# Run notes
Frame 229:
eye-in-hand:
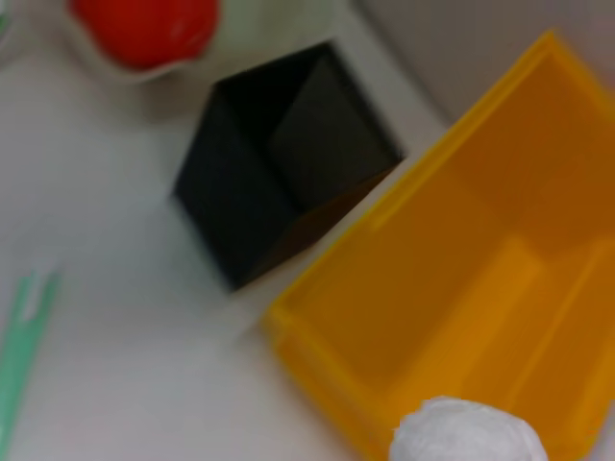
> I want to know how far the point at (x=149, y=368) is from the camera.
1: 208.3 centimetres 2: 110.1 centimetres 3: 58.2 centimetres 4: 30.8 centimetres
4: 30.8 centimetres
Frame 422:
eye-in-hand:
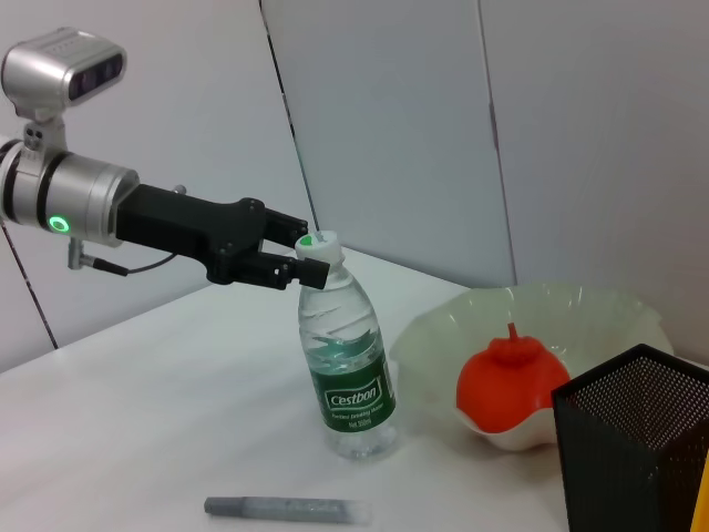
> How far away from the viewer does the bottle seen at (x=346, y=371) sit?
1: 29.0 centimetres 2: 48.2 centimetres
2: 48.2 centimetres
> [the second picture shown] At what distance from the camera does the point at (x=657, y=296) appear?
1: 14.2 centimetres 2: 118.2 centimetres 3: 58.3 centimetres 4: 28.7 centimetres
3: 58.3 centimetres
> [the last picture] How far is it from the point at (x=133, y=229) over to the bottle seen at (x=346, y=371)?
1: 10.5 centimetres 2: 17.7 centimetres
2: 17.7 centimetres
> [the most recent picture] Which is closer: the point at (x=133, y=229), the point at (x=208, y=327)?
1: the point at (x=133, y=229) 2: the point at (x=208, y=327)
1: the point at (x=133, y=229)
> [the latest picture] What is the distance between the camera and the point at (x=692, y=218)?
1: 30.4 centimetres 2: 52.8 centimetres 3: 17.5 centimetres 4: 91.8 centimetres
2: 52.8 centimetres
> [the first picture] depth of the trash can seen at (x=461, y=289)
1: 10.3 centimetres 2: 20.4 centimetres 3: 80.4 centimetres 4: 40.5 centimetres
4: 40.5 centimetres
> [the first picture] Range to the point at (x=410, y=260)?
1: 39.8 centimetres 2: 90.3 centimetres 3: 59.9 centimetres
1: 39.8 centimetres
